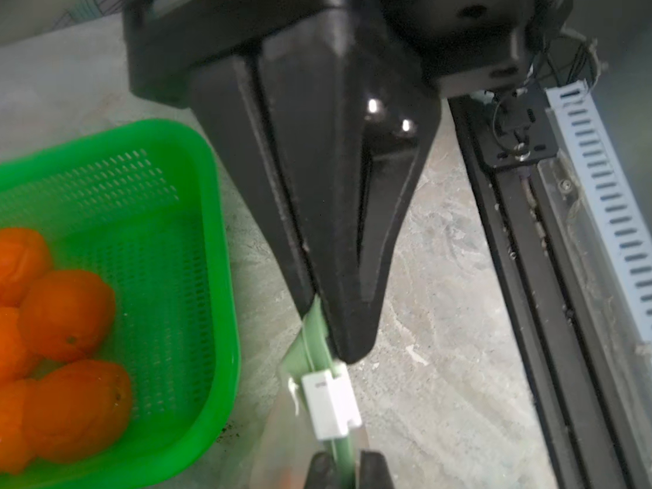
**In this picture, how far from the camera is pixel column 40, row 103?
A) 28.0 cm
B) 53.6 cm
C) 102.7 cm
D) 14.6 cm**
B)

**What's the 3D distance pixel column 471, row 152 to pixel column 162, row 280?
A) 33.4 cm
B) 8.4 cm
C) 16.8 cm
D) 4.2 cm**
A)

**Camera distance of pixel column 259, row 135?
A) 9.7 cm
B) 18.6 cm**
A)

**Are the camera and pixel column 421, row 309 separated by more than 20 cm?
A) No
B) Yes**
B)

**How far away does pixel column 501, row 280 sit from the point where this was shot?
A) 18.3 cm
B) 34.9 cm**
B)

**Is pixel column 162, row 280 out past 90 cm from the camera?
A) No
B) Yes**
A)

